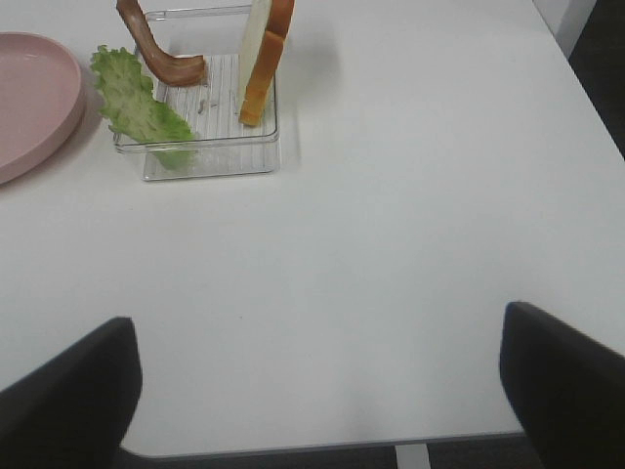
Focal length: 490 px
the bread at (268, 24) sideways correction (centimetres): left: 3
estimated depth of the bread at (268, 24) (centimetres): 38
